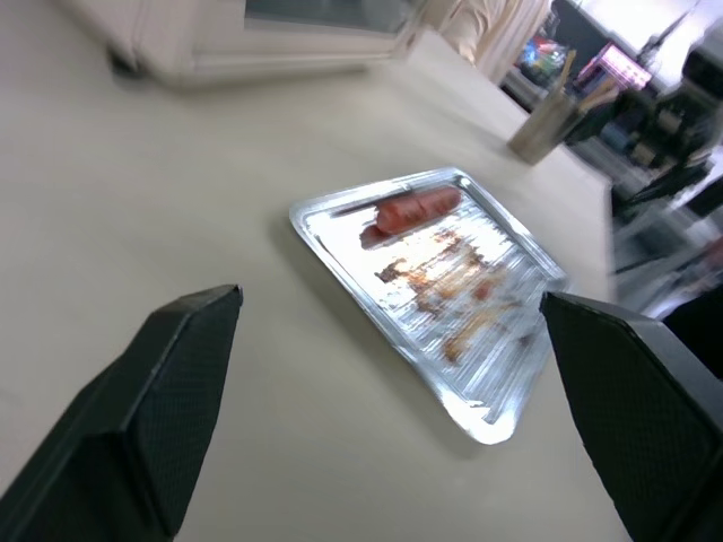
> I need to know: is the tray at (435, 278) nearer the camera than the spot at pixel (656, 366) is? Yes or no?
no
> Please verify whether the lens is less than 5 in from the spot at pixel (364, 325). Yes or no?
no
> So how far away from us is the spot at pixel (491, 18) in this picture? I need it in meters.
0.961 m
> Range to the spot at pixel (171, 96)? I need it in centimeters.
24.4 cm
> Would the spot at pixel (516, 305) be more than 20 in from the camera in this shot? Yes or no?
no
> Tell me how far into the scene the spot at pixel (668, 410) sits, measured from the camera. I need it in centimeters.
6.3 cm
